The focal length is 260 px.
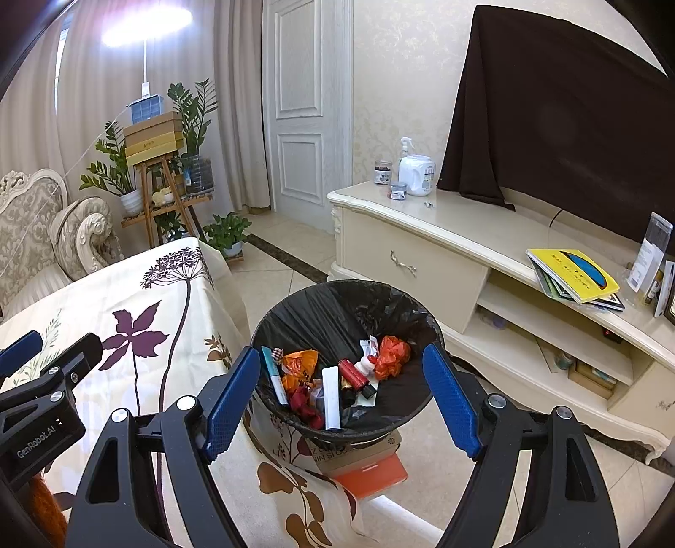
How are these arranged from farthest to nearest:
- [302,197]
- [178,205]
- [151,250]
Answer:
[302,197]
[178,205]
[151,250]

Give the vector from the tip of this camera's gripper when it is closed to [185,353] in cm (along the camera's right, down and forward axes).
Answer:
(-16.1, 3.6, 9.7)

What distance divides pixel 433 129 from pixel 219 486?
1411 millimetres

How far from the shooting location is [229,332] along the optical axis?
14.00 inches

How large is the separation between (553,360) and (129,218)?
206.9 centimetres

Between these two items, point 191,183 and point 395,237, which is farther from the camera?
point 191,183

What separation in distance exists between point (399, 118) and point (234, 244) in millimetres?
1147

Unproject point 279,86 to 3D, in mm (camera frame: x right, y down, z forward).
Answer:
(-466, -1510, 1523)

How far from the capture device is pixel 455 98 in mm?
896

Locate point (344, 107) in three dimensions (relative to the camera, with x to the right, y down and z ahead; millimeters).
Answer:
(22, -1062, 1300)

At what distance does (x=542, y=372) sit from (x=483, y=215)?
0.610m

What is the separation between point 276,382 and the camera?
333 millimetres

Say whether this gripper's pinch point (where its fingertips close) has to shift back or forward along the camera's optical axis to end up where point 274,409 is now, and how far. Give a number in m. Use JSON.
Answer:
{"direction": "forward", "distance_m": 0.141}

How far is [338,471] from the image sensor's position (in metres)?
0.432

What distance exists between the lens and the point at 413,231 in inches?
30.67

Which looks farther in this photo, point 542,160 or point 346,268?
point 346,268

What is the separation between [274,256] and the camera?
5.309ft

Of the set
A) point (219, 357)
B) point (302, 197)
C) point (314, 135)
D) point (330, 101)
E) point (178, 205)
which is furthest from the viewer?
point (302, 197)

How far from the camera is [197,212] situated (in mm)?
1478

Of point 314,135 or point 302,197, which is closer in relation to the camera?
point 314,135

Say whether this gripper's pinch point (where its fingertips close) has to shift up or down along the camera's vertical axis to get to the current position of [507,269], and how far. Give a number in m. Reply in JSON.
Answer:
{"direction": "up", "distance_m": 0.072}

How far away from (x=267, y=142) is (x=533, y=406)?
96.05 inches

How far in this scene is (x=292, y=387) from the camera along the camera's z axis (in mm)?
340

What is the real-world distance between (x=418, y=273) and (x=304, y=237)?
1.145 m

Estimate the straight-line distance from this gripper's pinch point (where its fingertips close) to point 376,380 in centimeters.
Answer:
28.0

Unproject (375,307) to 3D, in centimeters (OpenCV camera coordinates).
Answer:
(6.0, 4.3, 45.1)

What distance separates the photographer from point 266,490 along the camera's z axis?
0.136m
